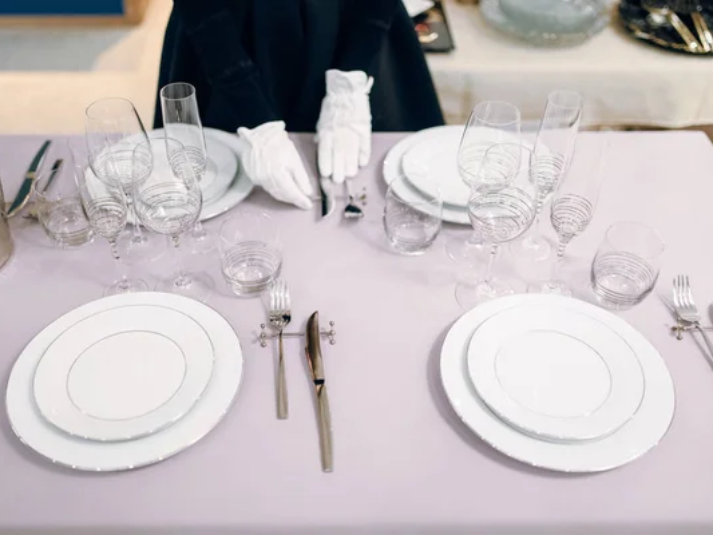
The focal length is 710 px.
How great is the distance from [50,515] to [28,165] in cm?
66

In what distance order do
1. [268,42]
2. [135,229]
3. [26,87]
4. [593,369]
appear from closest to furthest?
[593,369], [135,229], [268,42], [26,87]

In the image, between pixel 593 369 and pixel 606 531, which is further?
pixel 593 369

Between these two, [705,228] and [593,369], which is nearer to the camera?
[593,369]

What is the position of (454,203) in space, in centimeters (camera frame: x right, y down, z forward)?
(15, -10, 107)

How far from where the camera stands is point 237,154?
3.83 ft

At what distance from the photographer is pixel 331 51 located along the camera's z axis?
4.71 ft

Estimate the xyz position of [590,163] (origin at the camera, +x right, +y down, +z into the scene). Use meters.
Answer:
(0.34, -0.15, 1.04)

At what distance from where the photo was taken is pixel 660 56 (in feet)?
6.38

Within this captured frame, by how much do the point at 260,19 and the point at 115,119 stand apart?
1.60ft

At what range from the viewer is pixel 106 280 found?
954 millimetres

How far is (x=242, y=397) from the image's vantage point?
0.81m

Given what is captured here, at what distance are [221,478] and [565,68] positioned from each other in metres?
1.56

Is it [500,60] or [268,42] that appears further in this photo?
[500,60]

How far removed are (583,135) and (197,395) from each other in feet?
2.43

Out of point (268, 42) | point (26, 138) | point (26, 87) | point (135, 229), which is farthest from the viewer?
point (26, 87)

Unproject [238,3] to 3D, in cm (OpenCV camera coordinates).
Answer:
(-22, -50, 134)

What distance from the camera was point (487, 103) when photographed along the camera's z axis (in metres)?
1.02

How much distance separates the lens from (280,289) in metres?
0.92

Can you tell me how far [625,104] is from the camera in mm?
1959

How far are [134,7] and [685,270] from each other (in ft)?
10.4

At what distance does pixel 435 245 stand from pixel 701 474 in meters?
0.45

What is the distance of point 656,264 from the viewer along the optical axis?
3.12 feet
